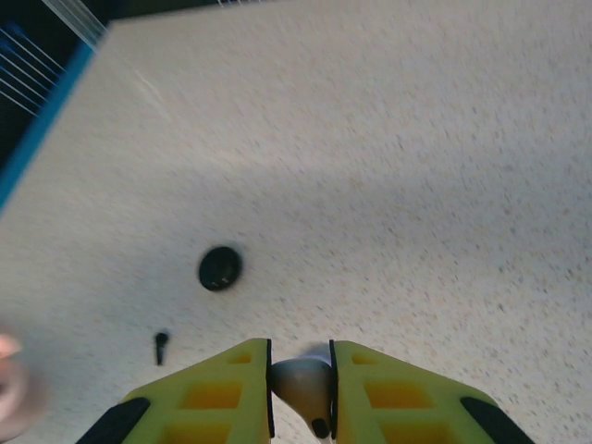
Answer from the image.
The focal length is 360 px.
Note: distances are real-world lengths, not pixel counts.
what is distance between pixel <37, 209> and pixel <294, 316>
459 millimeters

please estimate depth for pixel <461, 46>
402 millimeters

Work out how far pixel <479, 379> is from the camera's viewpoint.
273 millimeters

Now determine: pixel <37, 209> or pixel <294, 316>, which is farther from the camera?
pixel <37, 209>

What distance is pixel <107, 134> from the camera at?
564 millimeters

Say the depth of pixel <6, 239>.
545 millimeters

